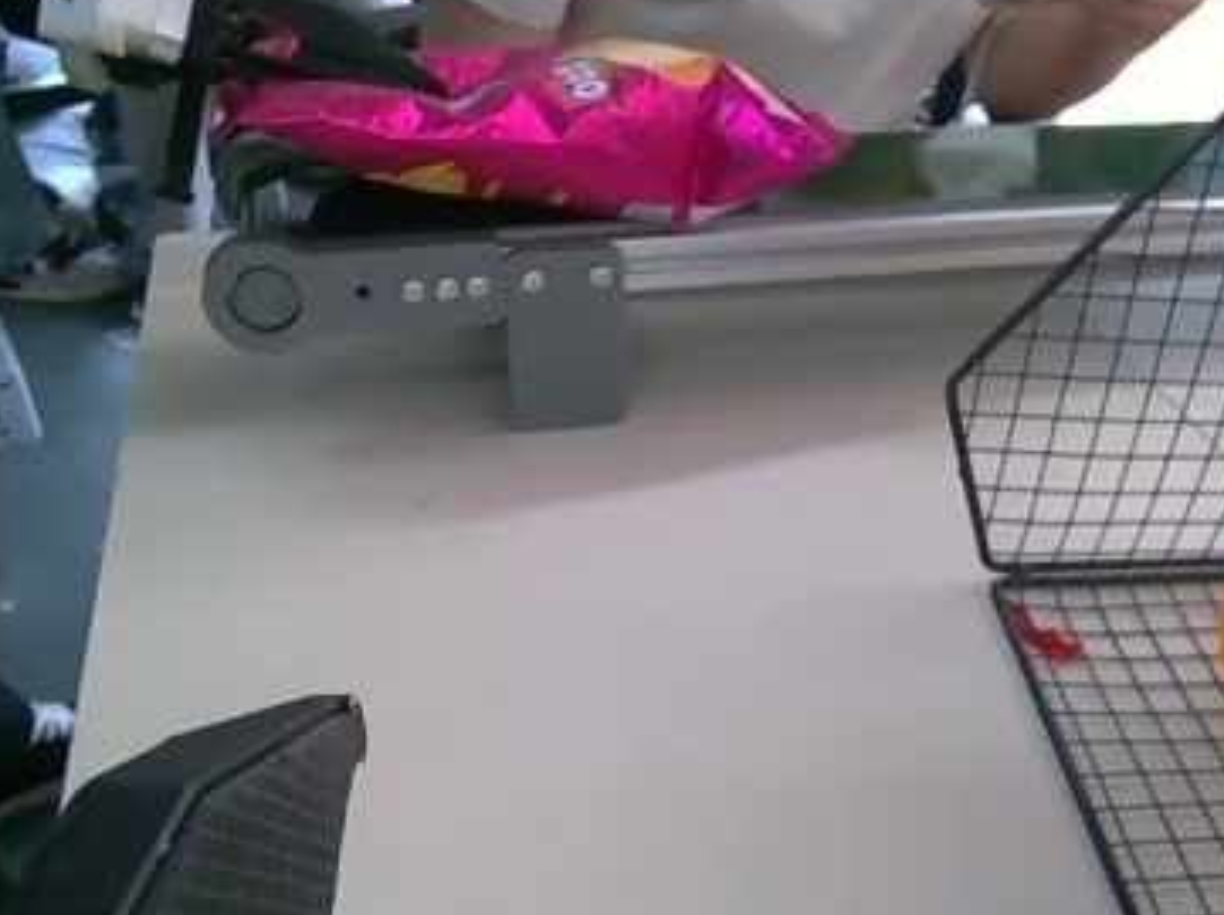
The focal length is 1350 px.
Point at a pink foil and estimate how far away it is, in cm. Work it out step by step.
Position in the image: (615, 130)
Edges: (229, 89), (839, 153)
Apparent span = √((839 − 229)² + (153 − 89)²) = 613 px
Actual span ≈ 21.4 cm
Depth = focal length × actual span / apparent span = 1350 × 21.4 / 613 = 47.1 cm
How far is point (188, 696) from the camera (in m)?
0.377
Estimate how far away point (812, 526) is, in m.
0.451
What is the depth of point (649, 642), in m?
0.399
